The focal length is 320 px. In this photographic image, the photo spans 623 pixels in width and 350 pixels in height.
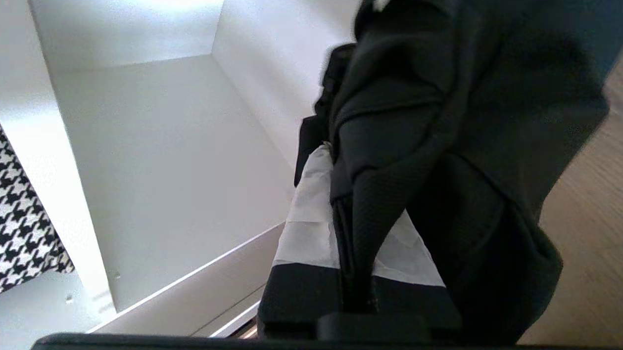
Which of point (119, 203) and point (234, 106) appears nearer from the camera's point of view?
point (119, 203)

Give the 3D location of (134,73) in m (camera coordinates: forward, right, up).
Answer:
(0.693, -0.385, 0.221)

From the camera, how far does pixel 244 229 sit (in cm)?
66.0

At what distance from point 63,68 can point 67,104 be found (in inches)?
3.07

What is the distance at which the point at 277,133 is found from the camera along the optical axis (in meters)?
0.734

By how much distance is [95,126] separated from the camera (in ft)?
1.995

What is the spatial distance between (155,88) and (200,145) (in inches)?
6.34

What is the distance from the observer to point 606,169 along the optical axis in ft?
1.362

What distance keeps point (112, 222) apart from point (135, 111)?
0.239 metres

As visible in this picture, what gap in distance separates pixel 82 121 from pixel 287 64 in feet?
1.329

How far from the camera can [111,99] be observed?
0.646 metres

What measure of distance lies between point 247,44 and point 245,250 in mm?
438

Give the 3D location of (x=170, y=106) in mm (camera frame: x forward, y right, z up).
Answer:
(697, -308, 149)

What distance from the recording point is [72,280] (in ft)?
1.610

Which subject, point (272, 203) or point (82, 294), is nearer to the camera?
point (82, 294)

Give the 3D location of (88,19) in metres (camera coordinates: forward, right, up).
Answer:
(0.558, -0.391, 0.274)

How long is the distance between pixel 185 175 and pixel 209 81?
10.65 inches

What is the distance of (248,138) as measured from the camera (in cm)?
76.4

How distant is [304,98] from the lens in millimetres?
632

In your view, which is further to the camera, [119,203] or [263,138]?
[263,138]

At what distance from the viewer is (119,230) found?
54.7 centimetres
